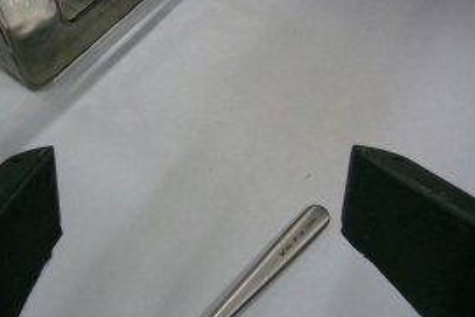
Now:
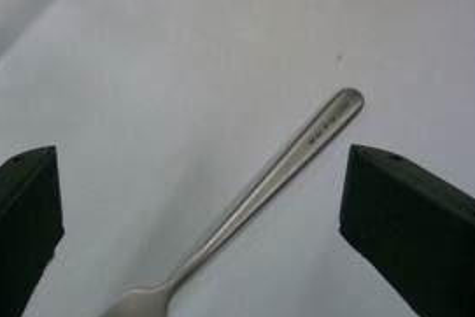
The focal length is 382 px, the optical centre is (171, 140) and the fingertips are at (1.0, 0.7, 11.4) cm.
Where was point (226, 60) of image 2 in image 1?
[208, 174]
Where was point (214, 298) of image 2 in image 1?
out of view
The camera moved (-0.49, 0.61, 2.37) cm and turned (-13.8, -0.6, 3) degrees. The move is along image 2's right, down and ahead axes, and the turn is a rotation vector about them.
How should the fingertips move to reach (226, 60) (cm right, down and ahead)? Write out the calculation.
In image 1: (208, 174)
Lens distortion: small
With the camera's turn undone = (208, 174) rotated by (13.8, 0.6, -3) degrees = (212, 79)
Shift in y = 79 − 60 = 19 px
Pixels from centre = 79 − 140 = -61 px
Depth = (focal length × move down − pixels from centre × move ahead) ÷ shift = (382 × 0.61 − (-61) × 2.37) ÷ 19 = (233.02 − (-144.57)) ÷ 19 = 377.59 ÷ 19 = 19.9 cm
Right of the camera = (x − centre x) × depth ÷ focal length = (226 − 171) × 19.9 ÷ 382 = 2.9 cm
Down from the camera = (y − centre y) × depth ÷ focal length = (60 − 140) × 19.9 ÷ 382 = -4.2 cm
From the fingertips = (right, down, depth) − fingertips = (2.9, -4.2, 19.9) − (1.0, 0.7, 11.4) = (1.9, -4.9, 8.5) cm
If I closed now, would that point be between the fingertips? no
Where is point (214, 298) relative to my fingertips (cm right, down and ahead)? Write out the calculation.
In image 1: out of view, so can't triangulate
Depth by eye ≈ 16.0 cm
Right of the camera = (x − centre x) × depth ÷ focal length = (214 − 171) × 16.0 ÷ 382 = 1.8 cm
Down from the camera = (y − centre y) × depth ÷ focal length = (298 − 140) × 16.0 ÷ 382 = 6.6 cm
From the fingertips = (right, down, depth) − fingertips = (1.8, 6.6, 16.0) − (1.0, 0.7, 11.4) = (0.8, 5.9, 4.6) cm
If I closed now, would that point be between the fingertips? no
